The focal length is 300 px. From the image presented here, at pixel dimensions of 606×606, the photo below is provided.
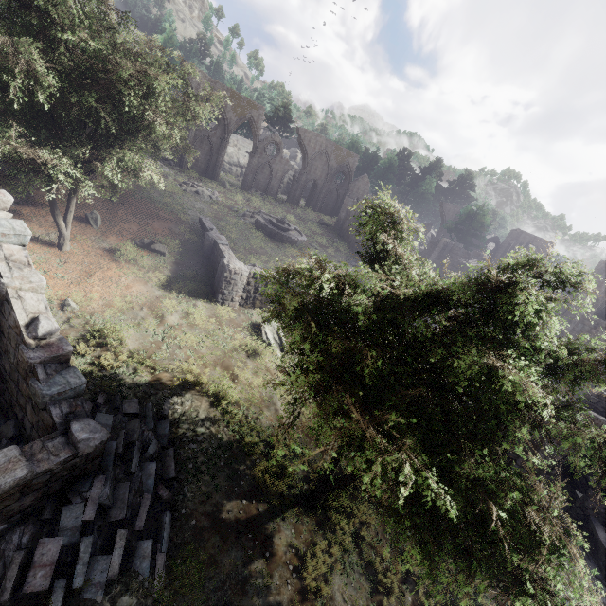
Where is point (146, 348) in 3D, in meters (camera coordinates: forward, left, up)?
(12.49, 6.46, -1.89)

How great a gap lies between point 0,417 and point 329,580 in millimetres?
10113

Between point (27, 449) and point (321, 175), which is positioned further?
point (321, 175)

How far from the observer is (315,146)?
41531 millimetres

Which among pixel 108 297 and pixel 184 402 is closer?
pixel 184 402

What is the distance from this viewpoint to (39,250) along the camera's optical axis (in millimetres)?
13797

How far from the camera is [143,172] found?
1298 centimetres

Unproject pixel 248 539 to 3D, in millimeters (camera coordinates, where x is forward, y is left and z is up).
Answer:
(8406, 1510, -6554)

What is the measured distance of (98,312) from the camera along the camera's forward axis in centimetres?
1270

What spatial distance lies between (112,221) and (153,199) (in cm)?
616

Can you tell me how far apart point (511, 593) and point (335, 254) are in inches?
1226

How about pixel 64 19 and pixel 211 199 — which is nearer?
pixel 64 19

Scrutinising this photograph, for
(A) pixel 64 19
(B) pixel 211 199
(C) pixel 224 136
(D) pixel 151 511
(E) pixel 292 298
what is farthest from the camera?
(C) pixel 224 136

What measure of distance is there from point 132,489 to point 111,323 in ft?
21.9

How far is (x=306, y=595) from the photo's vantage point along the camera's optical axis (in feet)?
25.8

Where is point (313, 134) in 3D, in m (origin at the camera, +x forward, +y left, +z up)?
(40.59, -1.46, 22.52)

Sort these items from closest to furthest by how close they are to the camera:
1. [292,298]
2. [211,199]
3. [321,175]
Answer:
[292,298] < [211,199] < [321,175]

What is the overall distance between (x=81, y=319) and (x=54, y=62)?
850 centimetres

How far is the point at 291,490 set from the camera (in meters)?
10.2

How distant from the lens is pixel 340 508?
410 inches

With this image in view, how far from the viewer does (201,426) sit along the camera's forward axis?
34.6 feet

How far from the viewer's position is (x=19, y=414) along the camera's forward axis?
769cm

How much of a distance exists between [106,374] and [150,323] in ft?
11.0
